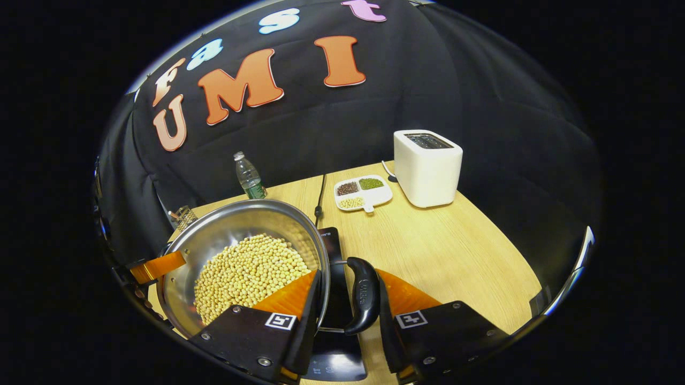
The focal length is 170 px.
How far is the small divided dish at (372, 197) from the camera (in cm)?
49.2
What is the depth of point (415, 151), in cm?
32.2
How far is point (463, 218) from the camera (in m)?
0.328
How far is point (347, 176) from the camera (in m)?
0.616
